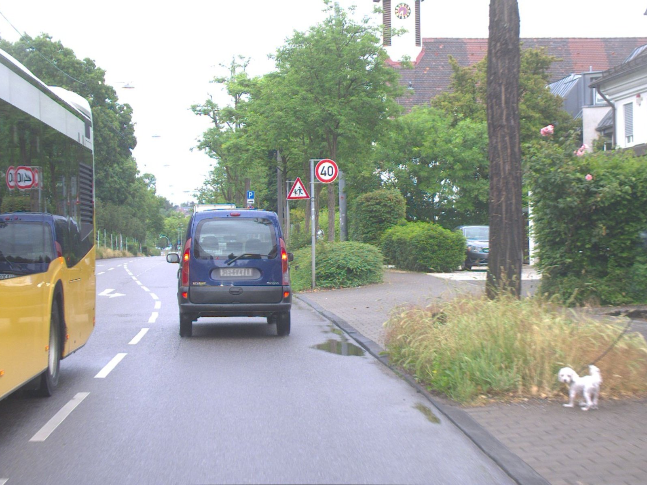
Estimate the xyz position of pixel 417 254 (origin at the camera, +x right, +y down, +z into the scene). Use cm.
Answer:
(292, 38, 4320)

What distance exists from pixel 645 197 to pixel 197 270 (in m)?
9.45

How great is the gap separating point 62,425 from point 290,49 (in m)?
26.5

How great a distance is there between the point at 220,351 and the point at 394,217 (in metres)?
36.1

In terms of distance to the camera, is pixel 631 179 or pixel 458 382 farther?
pixel 631 179

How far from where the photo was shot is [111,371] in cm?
1509

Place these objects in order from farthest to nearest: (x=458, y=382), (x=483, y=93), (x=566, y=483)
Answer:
(x=483, y=93) → (x=458, y=382) → (x=566, y=483)

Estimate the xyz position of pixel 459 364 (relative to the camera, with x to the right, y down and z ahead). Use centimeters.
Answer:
(120, 107, 1225)

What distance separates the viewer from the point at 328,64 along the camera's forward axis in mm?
36492

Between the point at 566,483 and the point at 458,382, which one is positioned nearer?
the point at 566,483

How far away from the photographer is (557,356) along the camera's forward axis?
11632 mm

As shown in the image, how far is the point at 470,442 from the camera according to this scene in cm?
988

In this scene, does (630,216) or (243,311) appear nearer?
(243,311)

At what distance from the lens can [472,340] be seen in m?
12.6

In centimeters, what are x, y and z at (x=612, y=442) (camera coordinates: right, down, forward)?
(197, 136, 949)

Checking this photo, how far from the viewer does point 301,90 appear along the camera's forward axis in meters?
36.4

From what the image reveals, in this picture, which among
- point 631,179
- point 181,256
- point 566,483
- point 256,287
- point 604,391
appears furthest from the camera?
point 631,179

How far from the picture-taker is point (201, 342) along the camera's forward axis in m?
19.0

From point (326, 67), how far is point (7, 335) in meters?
27.6

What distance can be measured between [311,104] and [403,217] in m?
17.5

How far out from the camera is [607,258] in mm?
25166

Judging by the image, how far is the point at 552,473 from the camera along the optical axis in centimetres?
854

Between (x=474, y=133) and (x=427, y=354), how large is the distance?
4443cm
